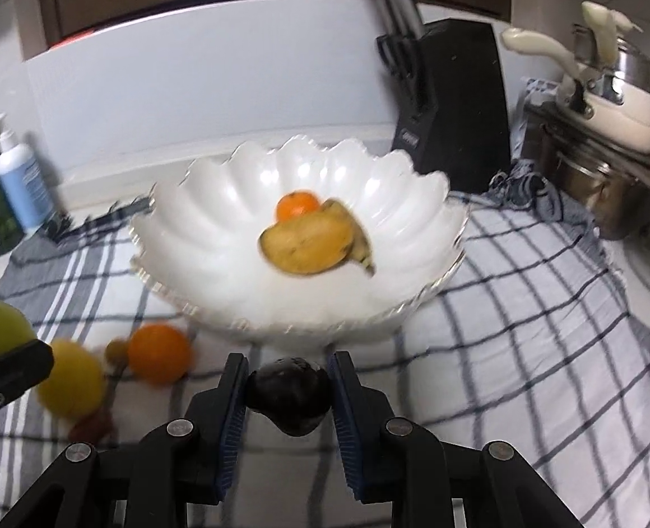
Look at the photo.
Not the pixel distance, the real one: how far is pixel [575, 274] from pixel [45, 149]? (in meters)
0.710 m
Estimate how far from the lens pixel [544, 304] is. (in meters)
0.284 m
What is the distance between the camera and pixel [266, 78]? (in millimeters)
400 mm
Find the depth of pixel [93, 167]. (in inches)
16.1 in
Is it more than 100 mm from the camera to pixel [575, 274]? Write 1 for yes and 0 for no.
1
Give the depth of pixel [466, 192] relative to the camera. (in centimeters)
42.7 cm
